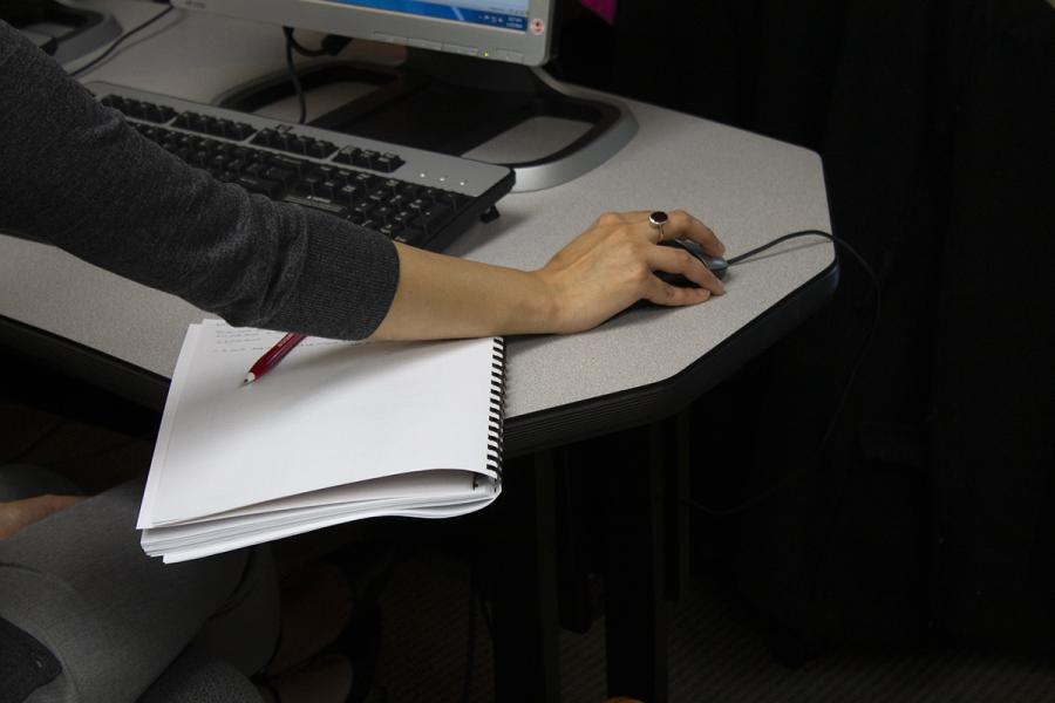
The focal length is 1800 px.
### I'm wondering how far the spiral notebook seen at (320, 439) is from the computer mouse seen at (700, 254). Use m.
I'd say 0.4 meters.

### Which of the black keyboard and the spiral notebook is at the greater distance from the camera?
It's the black keyboard.

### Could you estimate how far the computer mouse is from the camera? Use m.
The depth is 1.4 meters.

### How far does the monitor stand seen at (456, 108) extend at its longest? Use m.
Approximately 0.4 meters.

